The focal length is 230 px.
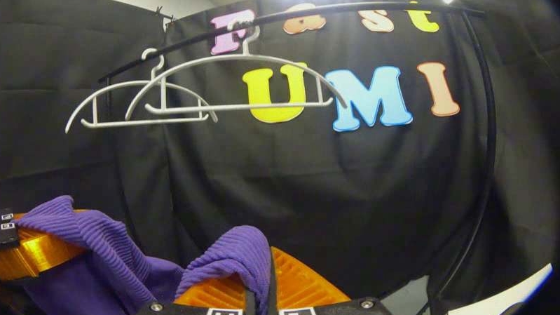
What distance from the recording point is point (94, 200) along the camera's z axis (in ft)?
2.308

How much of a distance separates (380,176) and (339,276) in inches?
23.18

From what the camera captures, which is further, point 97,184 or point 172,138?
point 172,138

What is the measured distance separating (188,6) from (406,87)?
2.986 metres

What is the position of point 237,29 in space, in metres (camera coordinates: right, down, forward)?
(-0.070, -0.256, 0.335)

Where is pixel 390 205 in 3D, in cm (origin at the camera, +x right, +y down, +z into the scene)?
(47.9, 23.6, 87.1)

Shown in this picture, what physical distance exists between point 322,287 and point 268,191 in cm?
90.3

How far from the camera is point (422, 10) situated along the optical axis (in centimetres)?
24.6

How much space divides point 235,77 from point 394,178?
0.925 m

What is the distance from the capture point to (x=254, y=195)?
1006mm

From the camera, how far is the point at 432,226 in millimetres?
870

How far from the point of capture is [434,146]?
821 millimetres

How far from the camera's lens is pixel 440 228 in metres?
0.881

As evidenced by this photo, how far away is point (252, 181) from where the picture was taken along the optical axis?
1008 millimetres

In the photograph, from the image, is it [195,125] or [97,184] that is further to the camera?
[195,125]

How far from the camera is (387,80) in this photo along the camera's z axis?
875 mm

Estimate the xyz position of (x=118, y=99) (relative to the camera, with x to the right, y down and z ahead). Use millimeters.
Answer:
(-806, -324, 885)

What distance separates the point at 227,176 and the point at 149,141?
466 mm

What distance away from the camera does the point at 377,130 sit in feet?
2.898

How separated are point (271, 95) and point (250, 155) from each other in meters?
0.329
